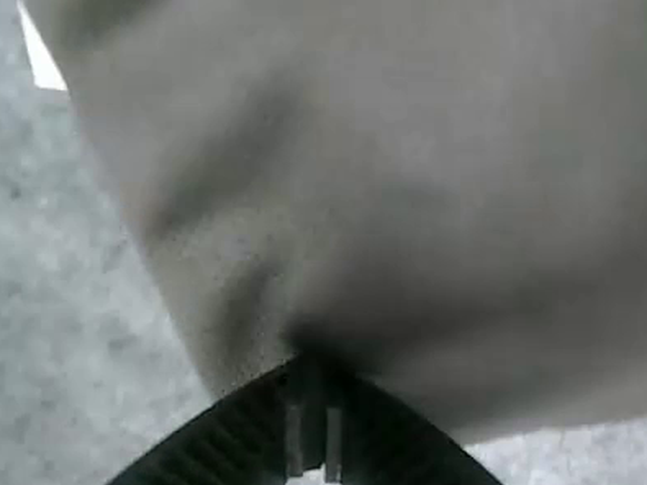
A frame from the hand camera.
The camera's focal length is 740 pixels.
What's the camera depth reading for the olive-green cotton shirt near (488, 112)? Answer in a sentence.
It's roughly 110 millimetres from the lens.
From where the camera sits, does the point at (0, 395) lie nearer than the point at (384, 289)? (yes/no)
No
Looking at this photo, what's the depth of the point at (303, 49)? Tell me briefly.
Looks like 107 millimetres.
